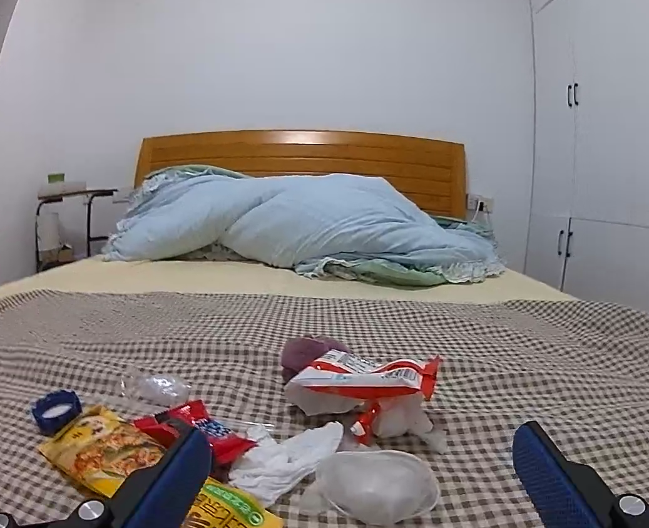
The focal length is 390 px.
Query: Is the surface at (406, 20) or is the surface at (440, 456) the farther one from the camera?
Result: surface at (406, 20)
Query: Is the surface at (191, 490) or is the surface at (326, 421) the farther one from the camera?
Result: surface at (326, 421)
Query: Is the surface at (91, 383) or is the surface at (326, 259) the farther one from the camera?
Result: surface at (326, 259)
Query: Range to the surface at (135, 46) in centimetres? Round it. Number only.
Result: 189
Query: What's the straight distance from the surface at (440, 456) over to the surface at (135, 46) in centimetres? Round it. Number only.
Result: 255
